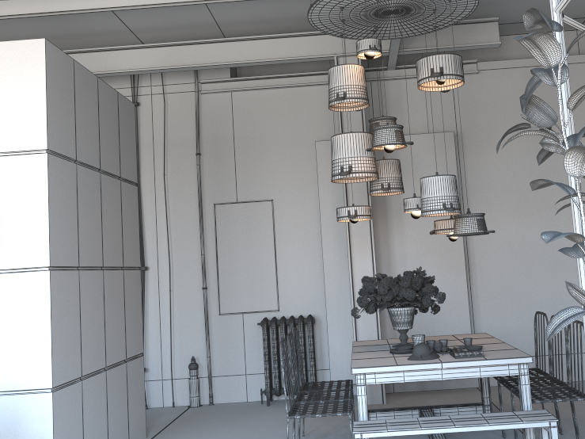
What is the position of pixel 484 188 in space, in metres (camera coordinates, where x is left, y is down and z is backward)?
(-2.30, -0.36, -8.29)

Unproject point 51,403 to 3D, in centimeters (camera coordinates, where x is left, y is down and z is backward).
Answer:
(162, 124, -490)

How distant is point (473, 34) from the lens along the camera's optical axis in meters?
7.79

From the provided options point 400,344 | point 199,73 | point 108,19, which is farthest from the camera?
point 199,73

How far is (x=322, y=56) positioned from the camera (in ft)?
25.9

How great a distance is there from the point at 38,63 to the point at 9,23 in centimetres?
304

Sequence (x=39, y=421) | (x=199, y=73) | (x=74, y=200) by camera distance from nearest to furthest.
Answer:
1. (x=39, y=421)
2. (x=74, y=200)
3. (x=199, y=73)

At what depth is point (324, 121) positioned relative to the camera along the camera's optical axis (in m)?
8.53

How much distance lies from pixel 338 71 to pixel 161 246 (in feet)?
12.6

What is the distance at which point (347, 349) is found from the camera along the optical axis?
26.7ft

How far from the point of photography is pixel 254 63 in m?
8.00

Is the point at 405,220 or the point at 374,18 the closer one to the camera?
the point at 374,18

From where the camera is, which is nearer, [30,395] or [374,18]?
[30,395]

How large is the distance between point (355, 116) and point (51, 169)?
3781 mm

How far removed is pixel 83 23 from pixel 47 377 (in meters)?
4.34

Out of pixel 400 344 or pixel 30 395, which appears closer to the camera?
pixel 30 395

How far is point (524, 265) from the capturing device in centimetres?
818

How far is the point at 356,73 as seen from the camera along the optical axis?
224 inches

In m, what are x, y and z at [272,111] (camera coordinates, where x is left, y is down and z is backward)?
(0.24, -1.33, -8.59)

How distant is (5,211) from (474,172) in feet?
17.5

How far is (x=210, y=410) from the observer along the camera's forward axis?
8.04 meters

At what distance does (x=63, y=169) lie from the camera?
5285mm

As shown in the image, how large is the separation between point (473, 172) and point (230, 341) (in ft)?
11.6
